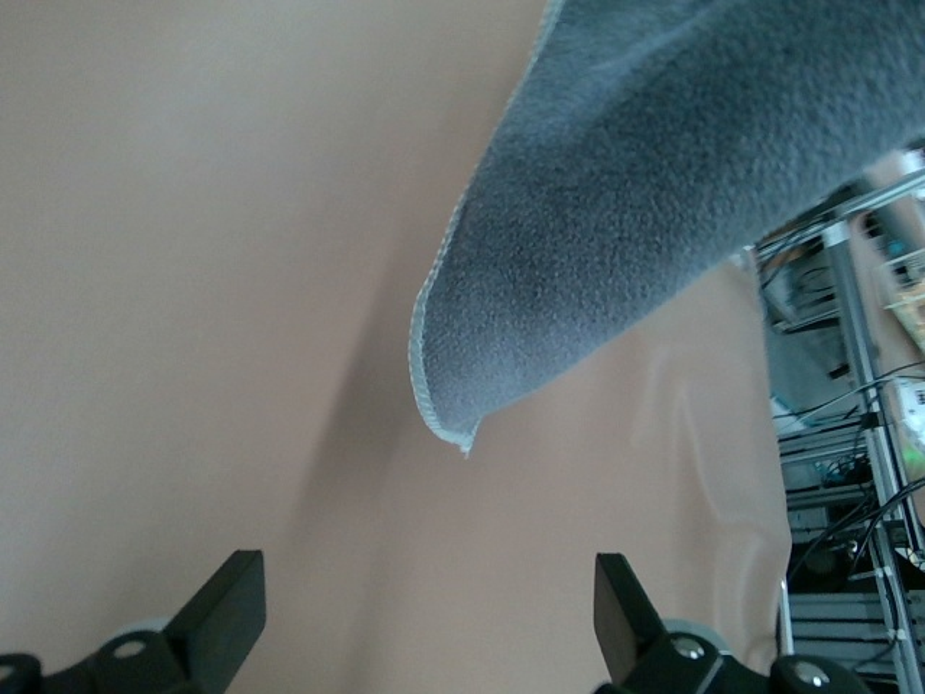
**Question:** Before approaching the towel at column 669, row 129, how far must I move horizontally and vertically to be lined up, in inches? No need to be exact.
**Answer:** right: 3; up: 5

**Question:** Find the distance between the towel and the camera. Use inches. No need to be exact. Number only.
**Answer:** 7

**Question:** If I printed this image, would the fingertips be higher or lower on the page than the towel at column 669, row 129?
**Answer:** lower

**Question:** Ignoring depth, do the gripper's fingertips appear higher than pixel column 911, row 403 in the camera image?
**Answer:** no

